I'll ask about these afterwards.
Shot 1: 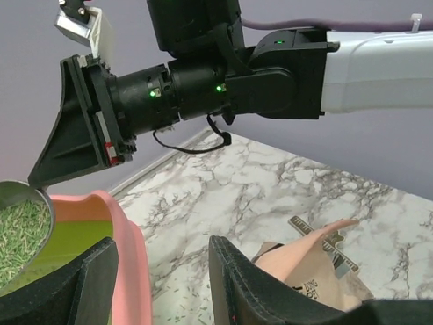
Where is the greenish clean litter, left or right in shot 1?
left
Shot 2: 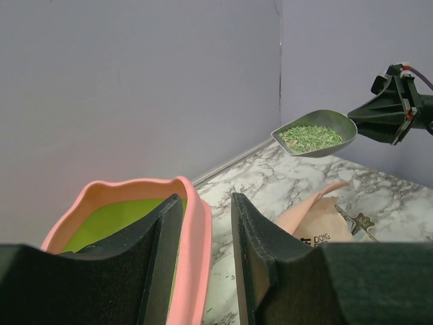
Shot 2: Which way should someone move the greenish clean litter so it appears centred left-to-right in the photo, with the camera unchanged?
left
